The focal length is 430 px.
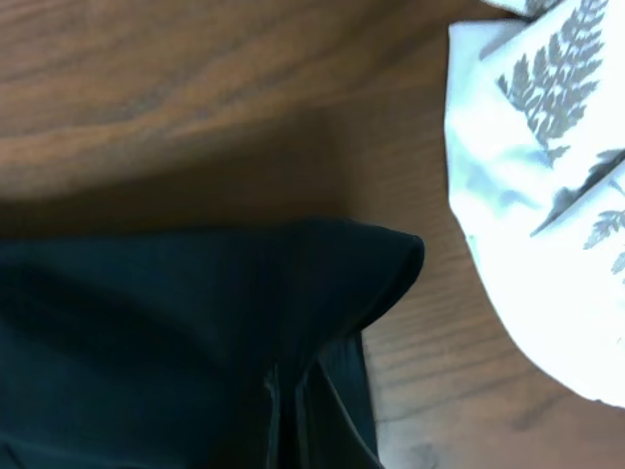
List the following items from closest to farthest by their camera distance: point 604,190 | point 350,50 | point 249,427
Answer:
point 249,427, point 604,190, point 350,50

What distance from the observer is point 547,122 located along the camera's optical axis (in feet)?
0.636

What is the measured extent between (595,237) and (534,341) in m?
0.058

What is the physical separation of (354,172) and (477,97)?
0.066m

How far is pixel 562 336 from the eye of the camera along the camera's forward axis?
0.207m

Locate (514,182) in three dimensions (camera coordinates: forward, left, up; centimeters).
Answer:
(20.2, -9.3, 2.4)

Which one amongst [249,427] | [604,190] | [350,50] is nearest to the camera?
[249,427]

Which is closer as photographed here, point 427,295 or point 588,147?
point 588,147

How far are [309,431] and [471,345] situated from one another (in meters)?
0.179

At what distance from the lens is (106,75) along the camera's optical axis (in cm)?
21.4

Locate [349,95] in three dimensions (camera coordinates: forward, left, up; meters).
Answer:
(0.213, -0.018, 0.069)

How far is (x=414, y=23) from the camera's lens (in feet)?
0.687

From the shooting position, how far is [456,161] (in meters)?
0.209

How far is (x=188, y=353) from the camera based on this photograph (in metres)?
0.224

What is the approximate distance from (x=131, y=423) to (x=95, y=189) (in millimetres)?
125

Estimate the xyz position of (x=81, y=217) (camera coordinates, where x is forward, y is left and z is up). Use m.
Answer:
(0.220, 0.123, 0.009)

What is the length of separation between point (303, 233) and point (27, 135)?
156mm

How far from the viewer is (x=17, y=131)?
218 millimetres

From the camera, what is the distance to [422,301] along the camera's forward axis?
0.719 feet

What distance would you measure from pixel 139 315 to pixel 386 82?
0.175 m

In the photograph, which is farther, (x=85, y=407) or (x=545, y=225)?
(x=85, y=407)

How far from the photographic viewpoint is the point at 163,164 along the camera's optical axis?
0.217 metres

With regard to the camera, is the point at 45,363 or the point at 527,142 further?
the point at 45,363
